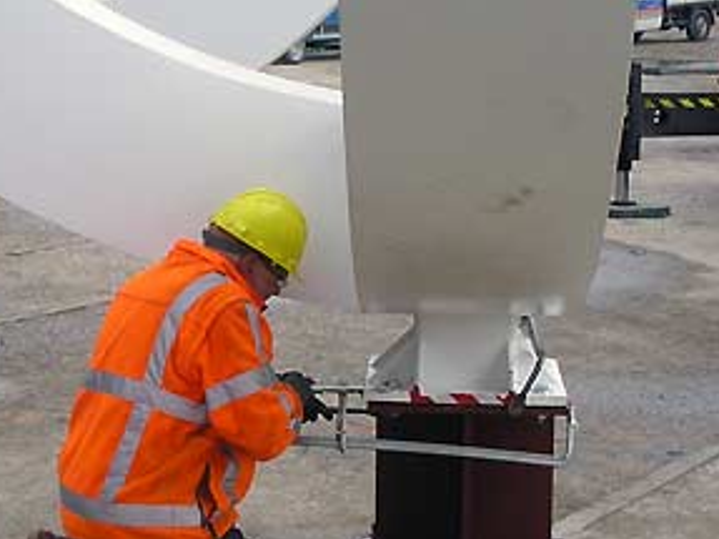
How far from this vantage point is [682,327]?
9.52 metres

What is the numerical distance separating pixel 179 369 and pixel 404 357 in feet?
2.61

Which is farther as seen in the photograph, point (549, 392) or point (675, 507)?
point (675, 507)

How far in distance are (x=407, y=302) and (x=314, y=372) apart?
3276 mm

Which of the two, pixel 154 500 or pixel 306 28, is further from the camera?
pixel 306 28

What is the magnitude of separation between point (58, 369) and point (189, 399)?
3.64 m

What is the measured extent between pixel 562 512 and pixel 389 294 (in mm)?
1635

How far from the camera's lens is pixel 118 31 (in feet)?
16.1

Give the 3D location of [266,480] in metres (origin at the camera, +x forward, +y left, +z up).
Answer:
(6.59, 0.32, -0.72)

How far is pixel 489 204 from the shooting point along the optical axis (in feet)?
14.8

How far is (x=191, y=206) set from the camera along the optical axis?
16.6 feet

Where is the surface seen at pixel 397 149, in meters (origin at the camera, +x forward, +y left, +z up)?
(4.33, -0.08, 0.27)

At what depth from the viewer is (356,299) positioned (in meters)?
5.04

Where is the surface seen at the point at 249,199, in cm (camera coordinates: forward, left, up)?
(486, 28, 18)

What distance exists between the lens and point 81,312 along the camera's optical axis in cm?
958

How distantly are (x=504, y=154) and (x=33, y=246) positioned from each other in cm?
771

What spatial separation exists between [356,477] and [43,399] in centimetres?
164

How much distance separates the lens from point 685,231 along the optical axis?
12.8 m

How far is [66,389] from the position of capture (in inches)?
310

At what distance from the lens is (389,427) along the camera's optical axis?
5.25m
